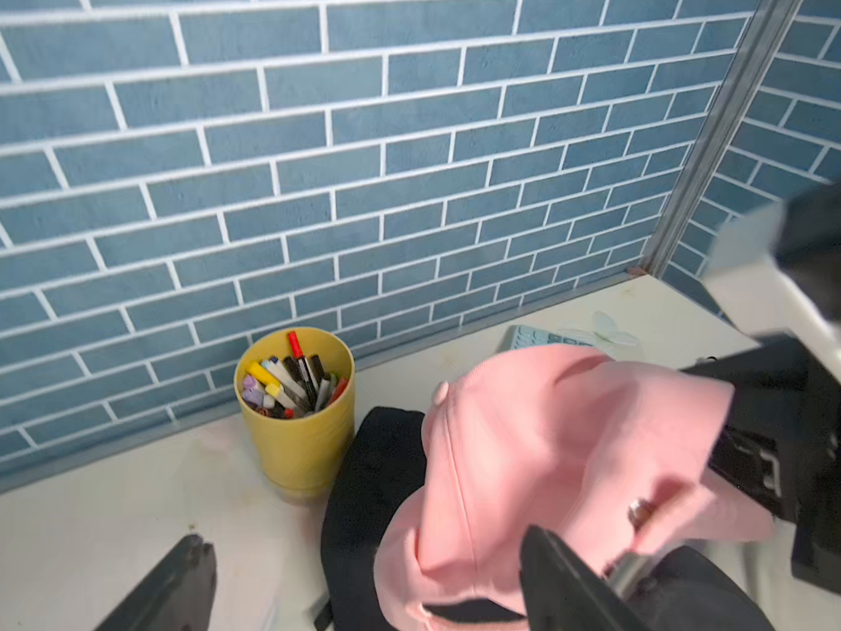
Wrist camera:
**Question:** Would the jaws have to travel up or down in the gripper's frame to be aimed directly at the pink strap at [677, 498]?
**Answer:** In the gripper's own frame, the vertical direction toward the pink strap at [677, 498] is down.

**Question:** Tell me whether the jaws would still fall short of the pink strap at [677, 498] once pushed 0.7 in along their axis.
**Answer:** yes

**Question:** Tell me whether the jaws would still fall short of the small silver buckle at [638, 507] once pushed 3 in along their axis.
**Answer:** no

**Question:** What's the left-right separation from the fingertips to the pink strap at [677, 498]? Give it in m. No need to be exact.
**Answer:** Just about 0.11 m right.

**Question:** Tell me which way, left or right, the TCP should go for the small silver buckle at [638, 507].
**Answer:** For the small silver buckle at [638, 507], it's right.

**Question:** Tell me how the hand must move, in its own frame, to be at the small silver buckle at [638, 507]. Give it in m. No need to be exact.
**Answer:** Move the gripper 0.10 m right, 0.04 m down and 0.04 m forward.

